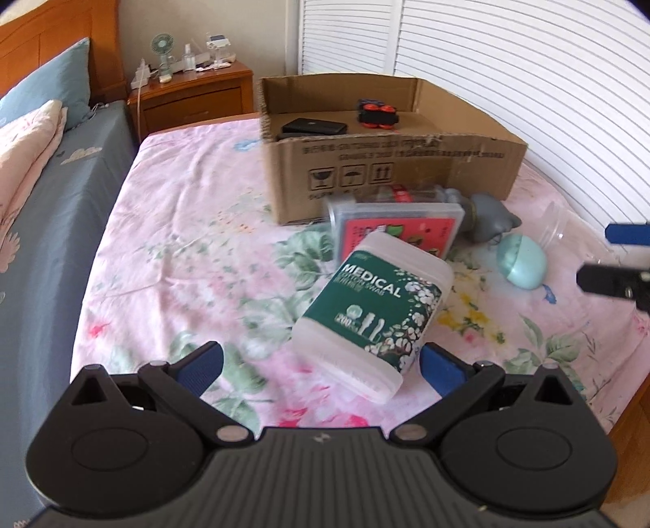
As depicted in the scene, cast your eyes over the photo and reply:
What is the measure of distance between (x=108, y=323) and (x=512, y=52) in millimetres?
735

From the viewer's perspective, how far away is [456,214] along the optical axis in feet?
0.62

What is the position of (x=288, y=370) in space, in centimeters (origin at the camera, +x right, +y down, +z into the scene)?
(-1.9, 5.6, 16.9)

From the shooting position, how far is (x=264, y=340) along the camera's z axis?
0.18m

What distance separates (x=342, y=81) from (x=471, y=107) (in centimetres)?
18.6

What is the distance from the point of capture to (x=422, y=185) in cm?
24.1

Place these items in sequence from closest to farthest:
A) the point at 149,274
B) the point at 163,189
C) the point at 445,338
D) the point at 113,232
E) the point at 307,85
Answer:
the point at 445,338 → the point at 149,274 → the point at 113,232 → the point at 163,189 → the point at 307,85

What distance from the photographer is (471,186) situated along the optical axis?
10.01 inches

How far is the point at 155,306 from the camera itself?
193 millimetres

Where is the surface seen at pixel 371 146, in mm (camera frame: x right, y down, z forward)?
(36, -92, 205)

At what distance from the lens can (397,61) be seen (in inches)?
26.66

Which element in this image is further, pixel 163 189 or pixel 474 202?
pixel 163 189

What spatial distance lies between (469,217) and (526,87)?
0.45 metres

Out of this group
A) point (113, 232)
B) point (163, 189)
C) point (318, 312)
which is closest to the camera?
point (318, 312)

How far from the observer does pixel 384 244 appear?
177mm

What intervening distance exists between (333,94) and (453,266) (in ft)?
1.03

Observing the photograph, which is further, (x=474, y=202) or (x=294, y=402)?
(x=474, y=202)

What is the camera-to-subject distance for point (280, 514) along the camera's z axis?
0.04 metres

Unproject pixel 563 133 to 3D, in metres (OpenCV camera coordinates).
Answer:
(0.438, -0.252, 0.370)

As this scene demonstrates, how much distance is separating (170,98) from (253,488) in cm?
117.0

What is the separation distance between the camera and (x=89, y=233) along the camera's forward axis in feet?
1.43

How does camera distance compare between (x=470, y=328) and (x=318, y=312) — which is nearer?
(x=318, y=312)
